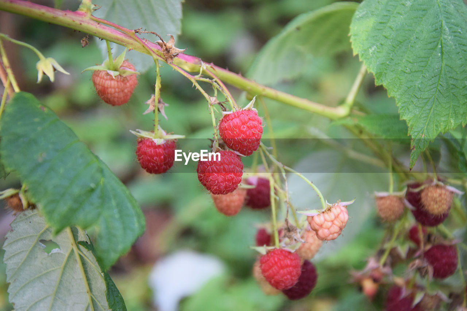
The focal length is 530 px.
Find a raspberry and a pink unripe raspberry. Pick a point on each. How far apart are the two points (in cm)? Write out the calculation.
Raspberry: pixel (221, 173), depth ≈ 19.2 cm
Pink unripe raspberry: pixel (329, 222), depth ≈ 19.6 cm
Gap across the image ≈ 4.4 cm
Depth gap = 19.6 − 19.2 = 0.4 cm
Straight-line distance = √(gap across the image² + depth gap²) = √(4.4² + 0.4²) = 4.4 cm
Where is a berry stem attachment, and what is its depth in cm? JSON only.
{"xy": [157, 94], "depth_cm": 19.3}
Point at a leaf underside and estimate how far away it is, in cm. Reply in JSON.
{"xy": [51, 268], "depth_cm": 21.4}
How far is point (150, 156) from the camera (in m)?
0.202
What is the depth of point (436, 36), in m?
0.207
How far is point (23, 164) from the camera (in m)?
0.168
